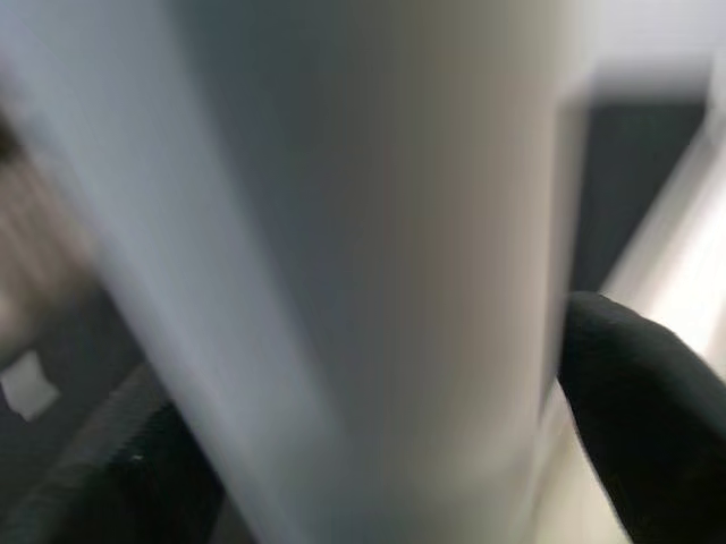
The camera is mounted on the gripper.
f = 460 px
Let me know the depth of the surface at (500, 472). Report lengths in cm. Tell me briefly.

Maybe 7.1 centimetres.

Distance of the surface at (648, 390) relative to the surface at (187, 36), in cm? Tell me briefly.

About 7.2 centimetres apart.

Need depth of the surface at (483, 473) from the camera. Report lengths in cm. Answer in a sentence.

I'd estimate 6.9 centimetres.

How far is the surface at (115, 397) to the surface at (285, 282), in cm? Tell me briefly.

Estimated: 3.4 centimetres.

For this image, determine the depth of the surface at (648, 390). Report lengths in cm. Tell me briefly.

Approximately 6.4 centimetres.

